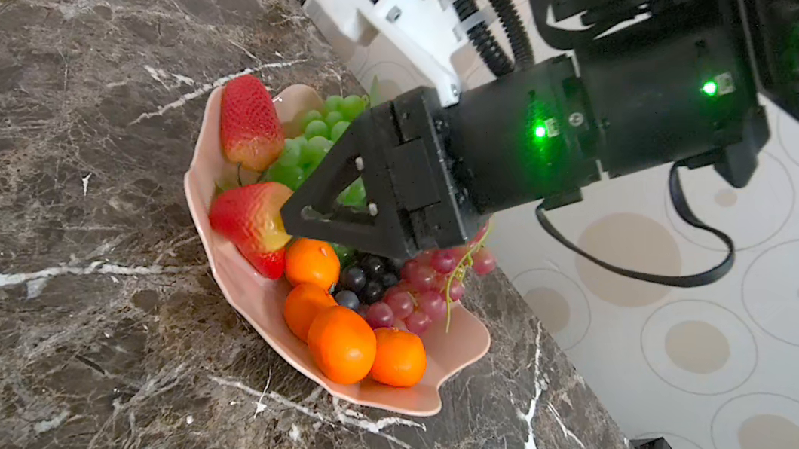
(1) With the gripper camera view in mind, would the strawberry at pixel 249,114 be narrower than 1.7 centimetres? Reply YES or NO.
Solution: NO
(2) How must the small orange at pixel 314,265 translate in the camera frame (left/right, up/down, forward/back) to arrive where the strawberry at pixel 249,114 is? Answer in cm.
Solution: left 4.1, up 9.4, back 2.8
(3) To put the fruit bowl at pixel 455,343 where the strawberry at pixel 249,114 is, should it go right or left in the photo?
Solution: left
